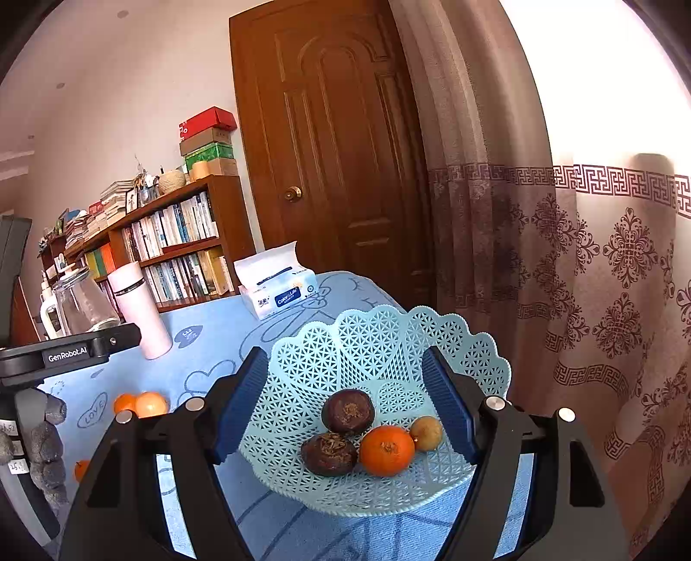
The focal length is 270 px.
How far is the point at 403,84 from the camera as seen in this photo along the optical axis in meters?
0.90

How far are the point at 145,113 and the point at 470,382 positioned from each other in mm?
1801

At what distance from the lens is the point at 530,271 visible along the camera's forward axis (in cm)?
62.4

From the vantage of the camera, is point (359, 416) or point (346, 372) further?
point (346, 372)

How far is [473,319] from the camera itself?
763 millimetres

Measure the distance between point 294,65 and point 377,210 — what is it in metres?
0.81

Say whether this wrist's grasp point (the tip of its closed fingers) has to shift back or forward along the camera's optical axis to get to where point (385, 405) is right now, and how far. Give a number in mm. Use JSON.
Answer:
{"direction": "forward", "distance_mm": 90}

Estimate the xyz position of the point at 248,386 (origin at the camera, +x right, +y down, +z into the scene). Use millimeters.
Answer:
(-37, 40, 92)

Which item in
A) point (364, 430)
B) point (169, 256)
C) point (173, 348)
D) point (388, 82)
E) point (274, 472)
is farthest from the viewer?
point (169, 256)

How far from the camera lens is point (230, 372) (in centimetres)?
30.2

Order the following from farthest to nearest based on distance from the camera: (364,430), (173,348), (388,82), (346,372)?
(388,82) → (173,348) → (346,372) → (364,430)

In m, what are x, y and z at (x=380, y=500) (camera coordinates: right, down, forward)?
(0.022, 0.130, 0.117)

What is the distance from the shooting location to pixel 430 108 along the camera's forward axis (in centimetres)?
68.3

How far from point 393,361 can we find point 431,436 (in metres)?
0.11

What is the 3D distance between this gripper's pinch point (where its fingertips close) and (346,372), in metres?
0.15

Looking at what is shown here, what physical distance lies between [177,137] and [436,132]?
123.1cm

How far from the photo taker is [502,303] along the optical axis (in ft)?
2.38

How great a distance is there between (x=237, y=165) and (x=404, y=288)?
3.241 feet

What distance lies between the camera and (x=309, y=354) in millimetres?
267

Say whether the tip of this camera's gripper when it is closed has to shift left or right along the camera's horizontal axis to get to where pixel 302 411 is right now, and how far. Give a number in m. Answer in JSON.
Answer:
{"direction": "left", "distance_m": 0.038}

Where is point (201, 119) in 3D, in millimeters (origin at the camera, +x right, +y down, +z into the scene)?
(-625, -719, 885)

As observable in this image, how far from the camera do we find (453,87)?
1.806 feet

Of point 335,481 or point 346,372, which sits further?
point 346,372

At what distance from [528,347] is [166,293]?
64.26 inches

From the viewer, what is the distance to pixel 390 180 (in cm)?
106.9

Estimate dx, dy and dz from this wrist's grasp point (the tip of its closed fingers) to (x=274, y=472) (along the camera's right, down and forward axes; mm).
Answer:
(-46, 87, 7)

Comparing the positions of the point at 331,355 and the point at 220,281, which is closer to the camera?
the point at 331,355
